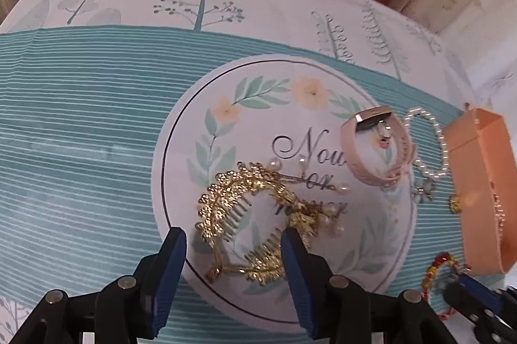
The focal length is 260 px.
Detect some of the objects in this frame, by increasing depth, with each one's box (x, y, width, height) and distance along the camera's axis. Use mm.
- gold hair accessory: [195, 162, 144, 124]; 153 mm
- red beaded bracelet: [422, 252, 38, 69]; 158 mm
- pink smart band: [341, 106, 75, 81]; 175 mm
- white pearl bracelet: [403, 106, 46, 75]; 209 mm

